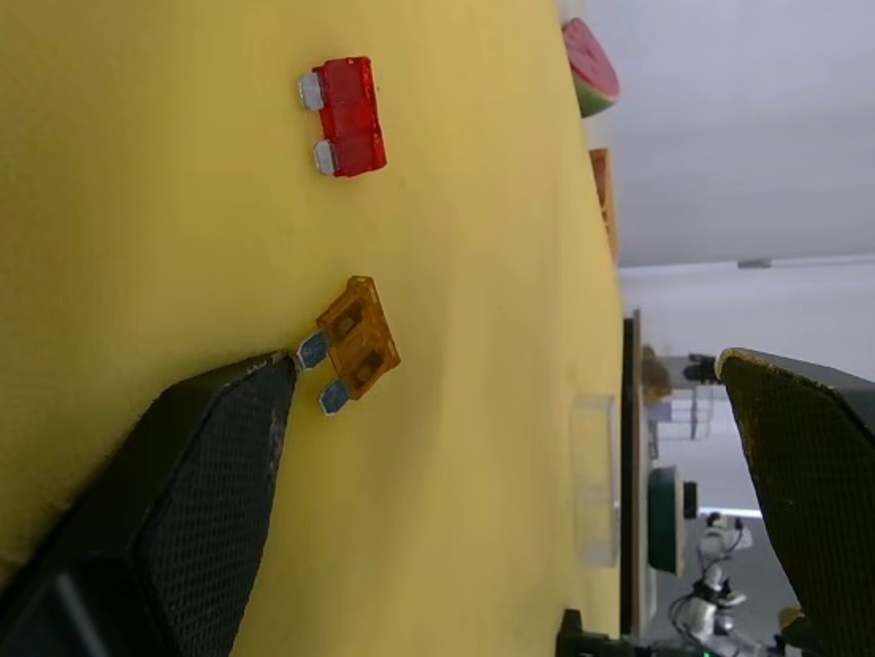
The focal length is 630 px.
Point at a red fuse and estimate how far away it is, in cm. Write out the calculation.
Location: (340, 91)
Opposite edges: (332, 61), (350, 174)
Size in the image = sqrt((350 - 332)**2 + (174 - 61)**2) = 114 px
Physical size ~ 1.8 cm
Distance = focal length * physical size / size in the image = 630 * 1.8 / 114 = 9.9 cm
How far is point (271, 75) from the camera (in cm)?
9.8
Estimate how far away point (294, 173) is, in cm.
10.3
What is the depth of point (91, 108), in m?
0.068
